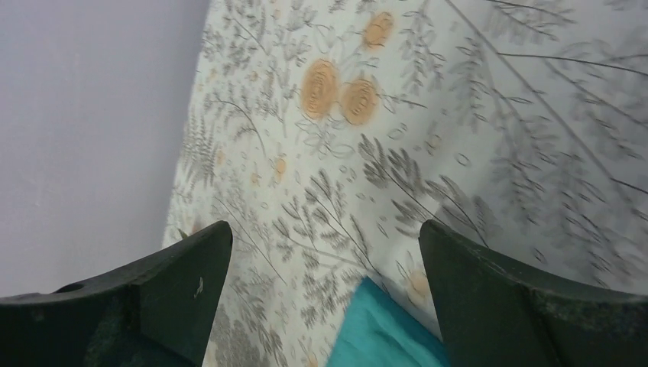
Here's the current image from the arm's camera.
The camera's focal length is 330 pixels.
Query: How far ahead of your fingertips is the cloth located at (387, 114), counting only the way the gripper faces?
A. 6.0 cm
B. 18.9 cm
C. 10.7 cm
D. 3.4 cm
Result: A
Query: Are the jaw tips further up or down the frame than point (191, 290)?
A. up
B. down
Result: A
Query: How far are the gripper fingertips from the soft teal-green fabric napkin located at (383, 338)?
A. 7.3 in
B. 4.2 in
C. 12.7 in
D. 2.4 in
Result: D
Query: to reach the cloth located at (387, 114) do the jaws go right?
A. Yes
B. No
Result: A
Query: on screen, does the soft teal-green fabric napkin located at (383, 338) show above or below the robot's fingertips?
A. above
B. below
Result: B
